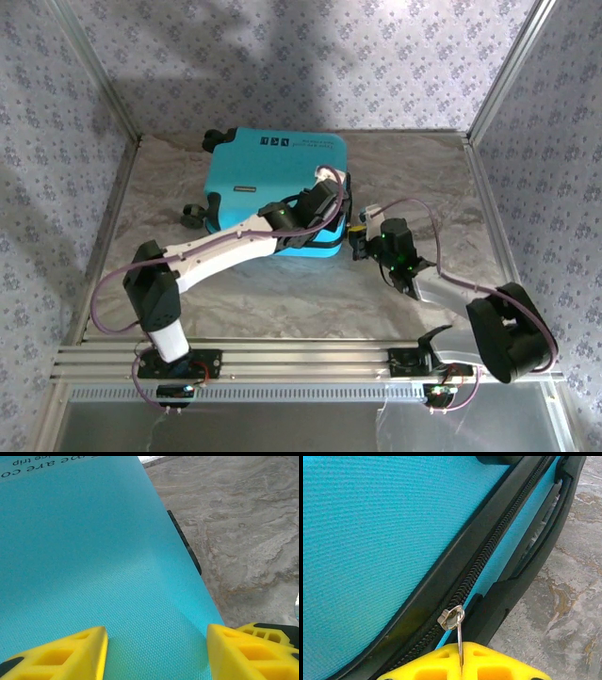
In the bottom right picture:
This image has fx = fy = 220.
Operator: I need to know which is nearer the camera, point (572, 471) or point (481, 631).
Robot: Point (481, 631).
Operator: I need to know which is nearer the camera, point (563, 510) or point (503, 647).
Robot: Point (563, 510).
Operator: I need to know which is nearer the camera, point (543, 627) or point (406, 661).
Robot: Point (406, 661).
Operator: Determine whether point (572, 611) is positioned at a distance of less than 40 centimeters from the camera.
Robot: Yes.
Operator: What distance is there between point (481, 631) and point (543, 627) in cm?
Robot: 10.1 centimeters.
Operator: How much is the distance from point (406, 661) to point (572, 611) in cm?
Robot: 15.5 centimeters.
